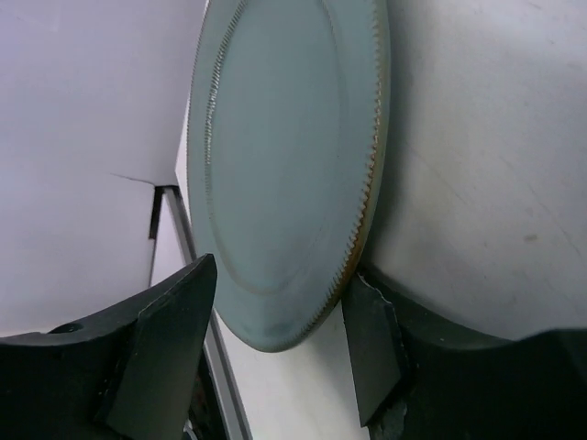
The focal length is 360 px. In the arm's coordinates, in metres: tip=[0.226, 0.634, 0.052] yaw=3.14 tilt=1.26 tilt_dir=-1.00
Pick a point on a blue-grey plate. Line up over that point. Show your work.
Blue-grey plate: at (284, 165)
Going straight down, the gripper lands at: (301, 264)
Error right in the image ≈ -0.019 m
Error up in the image ≈ 0.047 m
Image right, in the arm's axes = (cos(yaw), sin(yaw)) = (cos(3.14), sin(3.14)) = (-1.000, 0.002)
Image up, in the arm's axes = (-sin(yaw), cos(yaw)) = (-0.002, -1.000)
Move = error right * image right + error up * image up = -0.019 * (-1.000, 0.002) + 0.047 * (-0.002, -1.000) = (0.019, -0.047) m
New position = tip + move = (0.226, 0.634) + (0.019, -0.047) = (0.245, 0.587) m
Distance to move = sqrt(0.019^2 + (-0.047)^2) = 0.051 m
Lined up before moving (within 0.02 m)? 0.051 >= 0.02, so no
